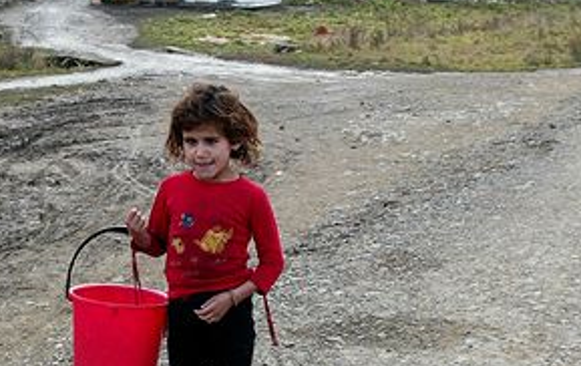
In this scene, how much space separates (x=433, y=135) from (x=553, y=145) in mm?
1710

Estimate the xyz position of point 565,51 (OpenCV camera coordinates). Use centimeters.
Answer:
(783, -376, 3041)

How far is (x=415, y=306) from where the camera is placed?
705cm

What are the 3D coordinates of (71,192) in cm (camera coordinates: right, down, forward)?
(-243, 10, 1118)

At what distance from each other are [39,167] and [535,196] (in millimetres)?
5837

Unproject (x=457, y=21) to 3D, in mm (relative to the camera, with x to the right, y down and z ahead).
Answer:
(7552, -7384, 48067)

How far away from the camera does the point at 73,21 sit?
144 feet

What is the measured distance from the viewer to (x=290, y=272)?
792 centimetres

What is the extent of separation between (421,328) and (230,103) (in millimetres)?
3127

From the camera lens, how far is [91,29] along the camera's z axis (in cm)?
4054

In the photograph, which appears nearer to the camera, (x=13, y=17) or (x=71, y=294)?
(x=71, y=294)

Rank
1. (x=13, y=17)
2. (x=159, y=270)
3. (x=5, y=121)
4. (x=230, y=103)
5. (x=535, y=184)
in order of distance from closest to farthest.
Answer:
(x=230, y=103)
(x=159, y=270)
(x=535, y=184)
(x=5, y=121)
(x=13, y=17)

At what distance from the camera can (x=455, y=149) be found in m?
13.7

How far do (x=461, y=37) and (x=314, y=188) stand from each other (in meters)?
28.1

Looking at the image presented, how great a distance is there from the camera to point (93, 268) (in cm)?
829

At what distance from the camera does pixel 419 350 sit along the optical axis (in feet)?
20.3

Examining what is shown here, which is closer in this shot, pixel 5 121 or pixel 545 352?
pixel 545 352

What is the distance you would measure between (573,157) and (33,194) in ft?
21.6

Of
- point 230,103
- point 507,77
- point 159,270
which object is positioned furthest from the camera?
point 507,77

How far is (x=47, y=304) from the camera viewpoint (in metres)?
7.17

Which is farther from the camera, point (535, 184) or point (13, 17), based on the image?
point (13, 17)

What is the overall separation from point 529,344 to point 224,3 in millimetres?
50078

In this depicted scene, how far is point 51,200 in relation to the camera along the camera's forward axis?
425 inches
